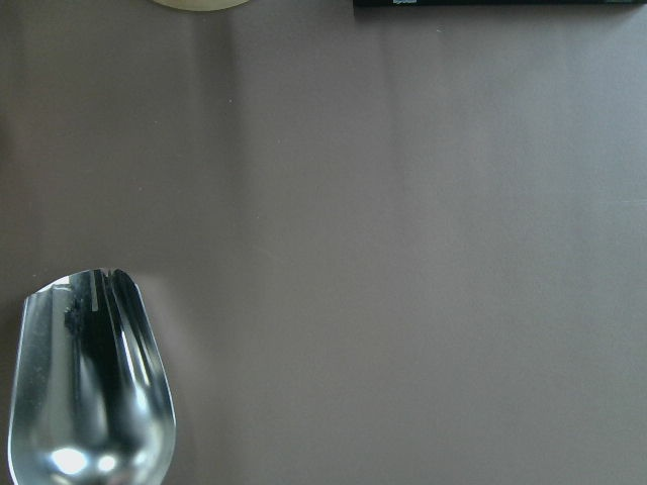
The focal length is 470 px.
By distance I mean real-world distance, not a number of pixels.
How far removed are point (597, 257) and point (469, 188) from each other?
0.332 feet

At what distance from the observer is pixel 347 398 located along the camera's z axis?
0.31m

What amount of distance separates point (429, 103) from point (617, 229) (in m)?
0.16

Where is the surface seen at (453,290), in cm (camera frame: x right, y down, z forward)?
(8.7, 3.3, 31.6)

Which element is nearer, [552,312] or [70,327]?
[70,327]

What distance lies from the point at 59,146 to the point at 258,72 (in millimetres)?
138

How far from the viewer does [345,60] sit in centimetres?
31.0

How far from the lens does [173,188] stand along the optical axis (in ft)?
1.00

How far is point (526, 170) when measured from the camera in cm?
31.7

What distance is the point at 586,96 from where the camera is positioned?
0.32 meters

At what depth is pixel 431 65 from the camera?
31.3 centimetres

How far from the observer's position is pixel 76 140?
0.30 meters

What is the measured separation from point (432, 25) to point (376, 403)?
10.10 inches

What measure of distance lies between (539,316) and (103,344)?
0.931ft

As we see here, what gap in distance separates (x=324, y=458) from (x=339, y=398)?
41 mm

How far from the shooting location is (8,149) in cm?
30.1

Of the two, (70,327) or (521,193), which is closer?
(70,327)

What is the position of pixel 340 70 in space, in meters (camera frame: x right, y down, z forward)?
(0.010, -0.113, 0.310)

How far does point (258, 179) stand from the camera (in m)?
0.31

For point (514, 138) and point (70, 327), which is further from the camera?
point (514, 138)

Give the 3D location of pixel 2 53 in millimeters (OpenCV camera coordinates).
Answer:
(-208, -122, 300)
